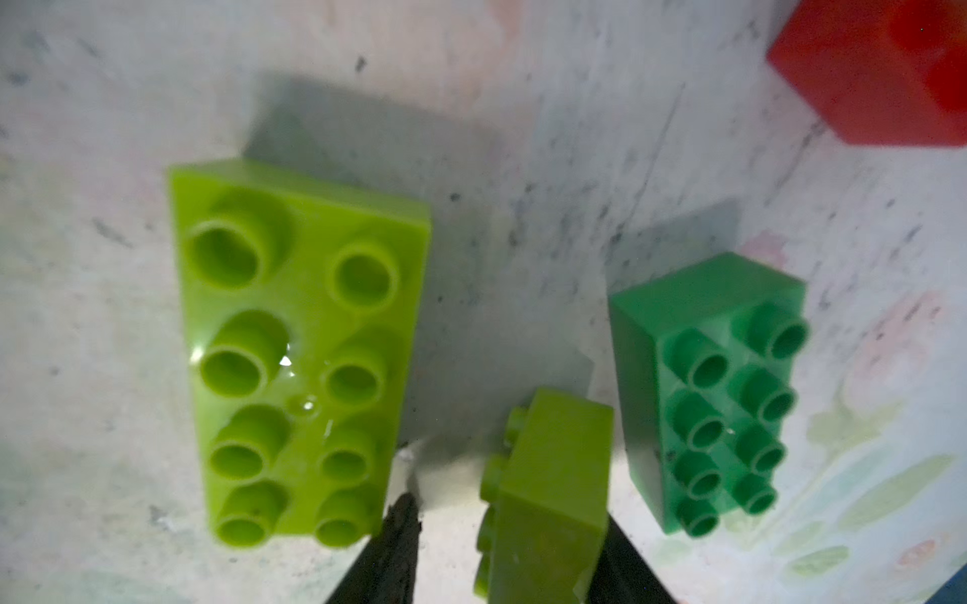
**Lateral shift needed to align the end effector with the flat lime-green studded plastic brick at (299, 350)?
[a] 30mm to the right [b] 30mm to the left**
[b]

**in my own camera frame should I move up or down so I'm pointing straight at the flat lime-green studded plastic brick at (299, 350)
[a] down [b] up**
[b]

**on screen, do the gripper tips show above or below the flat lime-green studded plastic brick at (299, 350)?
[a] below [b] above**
[a]

